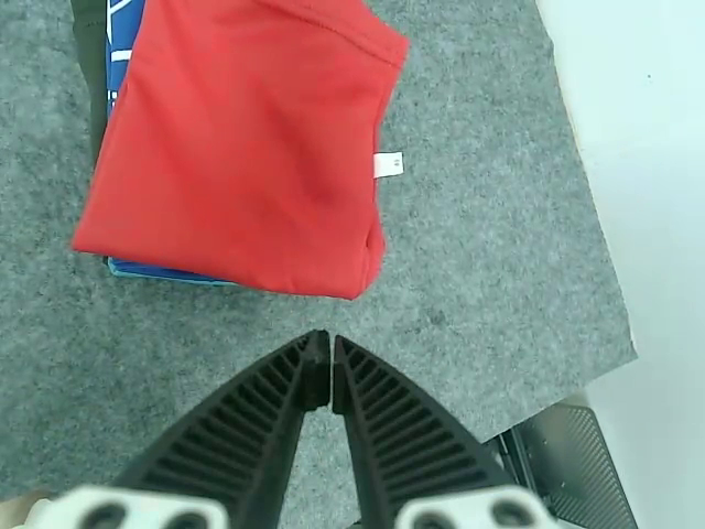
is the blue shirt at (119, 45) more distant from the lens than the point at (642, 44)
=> no
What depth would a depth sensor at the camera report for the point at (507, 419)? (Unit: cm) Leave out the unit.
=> 40
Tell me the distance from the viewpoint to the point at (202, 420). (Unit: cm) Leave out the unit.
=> 9
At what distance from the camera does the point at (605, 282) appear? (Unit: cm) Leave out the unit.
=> 46
